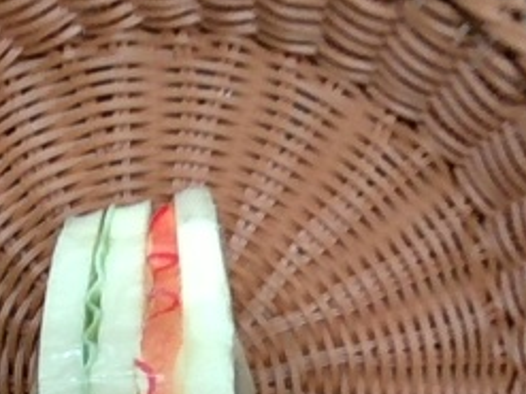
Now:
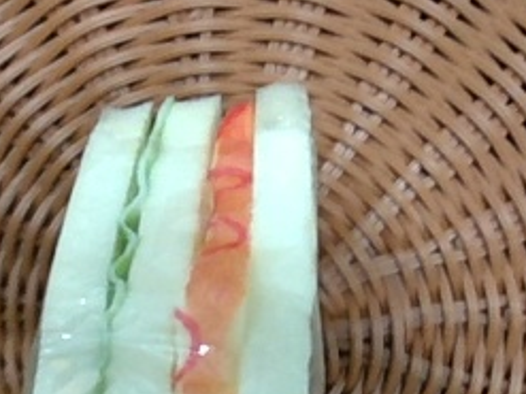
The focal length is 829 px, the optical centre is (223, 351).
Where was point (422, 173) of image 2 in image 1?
[300, 252]
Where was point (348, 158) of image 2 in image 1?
[242, 246]
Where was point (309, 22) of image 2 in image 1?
[203, 146]
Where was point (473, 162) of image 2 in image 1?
[338, 241]
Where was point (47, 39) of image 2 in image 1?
[4, 172]
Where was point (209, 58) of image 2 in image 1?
[130, 178]
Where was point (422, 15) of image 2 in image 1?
[288, 135]
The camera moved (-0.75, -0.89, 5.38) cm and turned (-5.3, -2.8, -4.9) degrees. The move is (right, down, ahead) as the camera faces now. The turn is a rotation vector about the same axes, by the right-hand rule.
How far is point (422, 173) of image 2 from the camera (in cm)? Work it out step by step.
In image 1: (300, 252)
Lens distortion: small
With the camera's turn undone = (300, 252) rotated by (5.3, 2.8, 4.9) degrees = (354, 181)
Shift in x = 354 − 422 = -68 px
Pixels from centre = 354 − 223 = 131 px
Depth = (focal length × move right − pixels from centre × move ahead) / shift = (829 × (-0.75) − 131 × 5.38) / (-68) = (-621.75 − 704.78) / (-68) = -1326.53 / (-68) = 19.5 cm
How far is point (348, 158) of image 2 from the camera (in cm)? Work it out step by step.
In image 1: (242, 246)
Lens distortion: small
With the camera's turn undone = (242, 246) rotated by (5.3, 2.8, 4.9) degrees = (296, 170)
Shift in x = 296 − 348 = -52 px
Pixels from centre = 296 − 223 = 73 px
Depth = (focal length × move right − pixels from centre × move ahead) / shift = (829 × (-0.75) − 73 × 5.38) / (-52) = (-621.75 − 392.74) / (-52) = -1014.49 / (-52) = 19.5 cm
